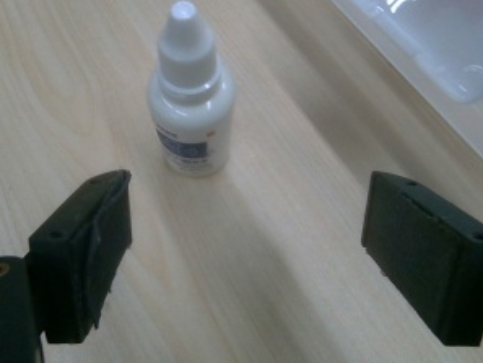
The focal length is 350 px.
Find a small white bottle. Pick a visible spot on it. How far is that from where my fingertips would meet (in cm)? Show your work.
Where the fingertips would meet: pixel (242, 188), depth ≈ 11.2 cm
Small white bottle: pixel (192, 93), depth ≈ 10.6 cm
Ahead = object depth − fingertip depth = 10.6 − 11.2 = -0.6 cm
Right of the fingertips ≈ -1.5 cm
Down from the fingertips ≈ -2.9 cm
Distance = √(ahead² + right² + down²) = √((-0.6)² + (-1.5)² + (-2.9)²) = 3.3 cm
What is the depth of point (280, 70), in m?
0.181
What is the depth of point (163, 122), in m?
0.118
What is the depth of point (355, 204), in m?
0.157
